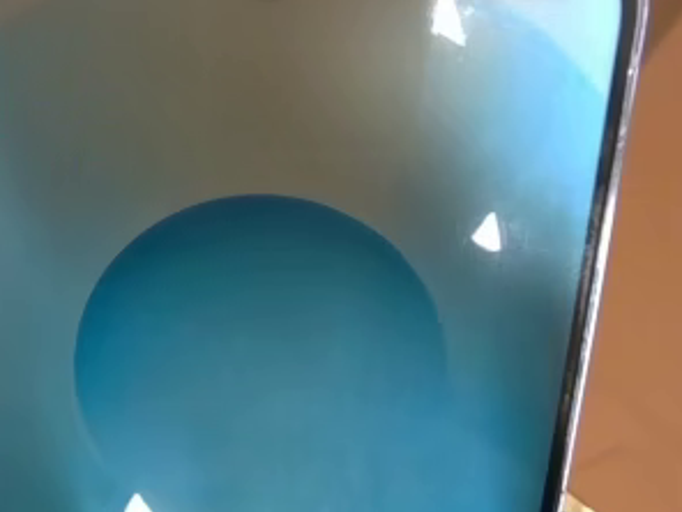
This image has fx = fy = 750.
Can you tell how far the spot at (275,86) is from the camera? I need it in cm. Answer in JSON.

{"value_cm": 7.6}

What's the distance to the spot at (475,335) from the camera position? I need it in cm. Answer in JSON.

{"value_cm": 8.4}

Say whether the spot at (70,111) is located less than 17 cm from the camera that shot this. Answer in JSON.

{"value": true}

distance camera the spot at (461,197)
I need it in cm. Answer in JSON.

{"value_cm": 8.0}

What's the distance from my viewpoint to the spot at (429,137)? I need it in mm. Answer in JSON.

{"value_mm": 78}

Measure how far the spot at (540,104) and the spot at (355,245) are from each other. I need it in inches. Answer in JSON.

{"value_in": 0.9}

